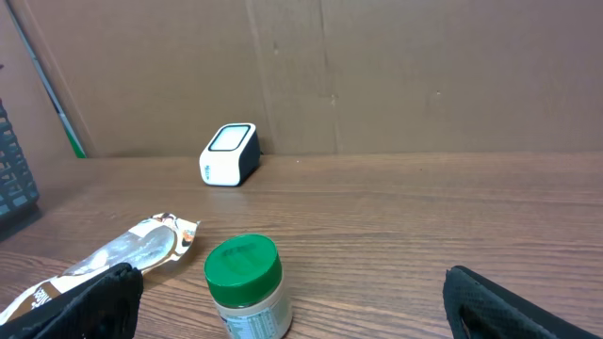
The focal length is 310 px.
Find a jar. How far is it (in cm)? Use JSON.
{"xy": [243, 268], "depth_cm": 25.5}
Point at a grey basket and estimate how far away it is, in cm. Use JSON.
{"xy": [20, 196], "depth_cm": 54.8}
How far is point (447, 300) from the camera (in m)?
0.096
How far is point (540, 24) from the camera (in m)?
0.450
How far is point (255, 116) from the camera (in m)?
0.682
